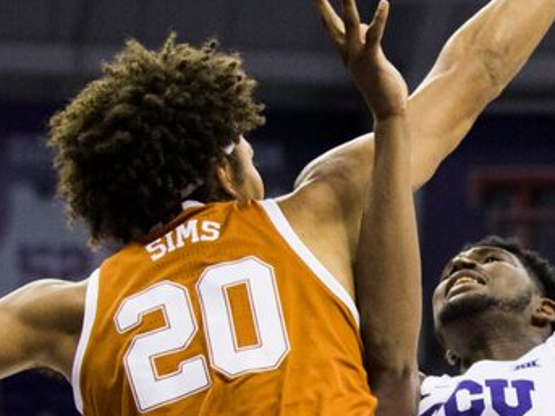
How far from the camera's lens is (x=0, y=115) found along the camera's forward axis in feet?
69.0

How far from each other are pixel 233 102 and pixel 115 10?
1605 cm

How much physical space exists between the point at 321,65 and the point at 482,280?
52.3 ft

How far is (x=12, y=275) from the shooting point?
2066 cm

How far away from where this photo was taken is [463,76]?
158 inches

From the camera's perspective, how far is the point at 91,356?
359 cm

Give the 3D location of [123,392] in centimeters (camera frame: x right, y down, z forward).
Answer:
(-28, 34, 354)

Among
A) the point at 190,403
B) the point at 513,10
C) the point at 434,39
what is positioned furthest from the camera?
the point at 434,39

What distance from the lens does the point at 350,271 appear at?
12.0ft

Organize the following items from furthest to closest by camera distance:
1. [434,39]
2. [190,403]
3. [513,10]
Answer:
1. [434,39]
2. [513,10]
3. [190,403]

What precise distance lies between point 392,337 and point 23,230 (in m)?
17.3

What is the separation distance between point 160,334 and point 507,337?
1236 millimetres

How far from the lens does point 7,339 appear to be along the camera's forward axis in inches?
145

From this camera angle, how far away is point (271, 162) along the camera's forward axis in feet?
70.3

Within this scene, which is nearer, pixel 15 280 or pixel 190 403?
pixel 190 403

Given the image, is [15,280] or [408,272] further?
[15,280]

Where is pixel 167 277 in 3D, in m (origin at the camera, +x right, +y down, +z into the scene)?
(-0.20, 0.13, 3.59)

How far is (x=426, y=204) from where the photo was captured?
70.2ft

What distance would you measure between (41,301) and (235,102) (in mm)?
535

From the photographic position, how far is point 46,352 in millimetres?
3679

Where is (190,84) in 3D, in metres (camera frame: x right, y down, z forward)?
(-0.17, -0.24, 3.69)

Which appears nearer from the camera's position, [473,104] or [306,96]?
[473,104]

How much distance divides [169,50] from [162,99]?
13cm
